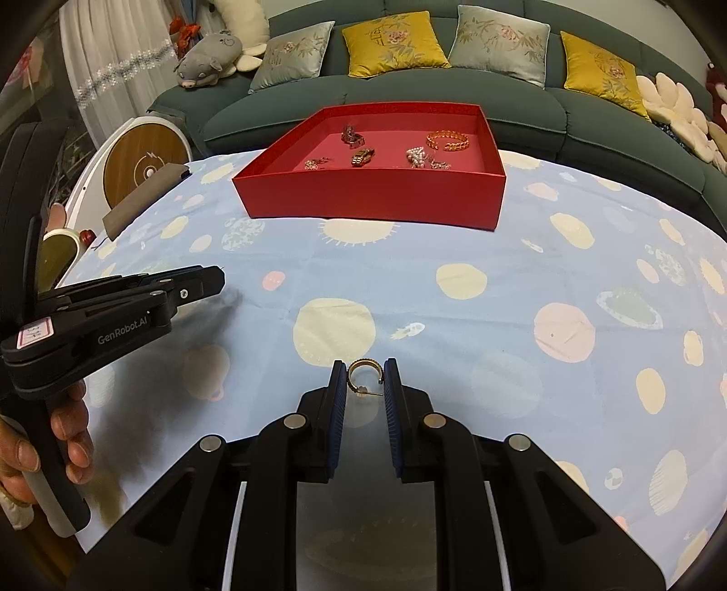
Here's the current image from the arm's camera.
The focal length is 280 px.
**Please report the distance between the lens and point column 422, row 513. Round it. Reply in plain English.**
10 cm.

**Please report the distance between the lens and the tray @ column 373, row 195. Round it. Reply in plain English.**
Maybe 21 cm.

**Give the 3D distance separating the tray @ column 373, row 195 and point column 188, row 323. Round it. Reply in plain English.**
Looks like 18 cm.

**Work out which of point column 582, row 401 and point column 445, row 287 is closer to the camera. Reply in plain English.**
That would be point column 582, row 401.

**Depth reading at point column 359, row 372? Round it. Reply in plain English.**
The depth is 15 cm.

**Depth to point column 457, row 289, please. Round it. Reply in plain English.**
Roughly 17 cm.

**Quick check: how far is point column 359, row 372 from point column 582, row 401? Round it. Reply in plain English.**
It comes to 13 cm.

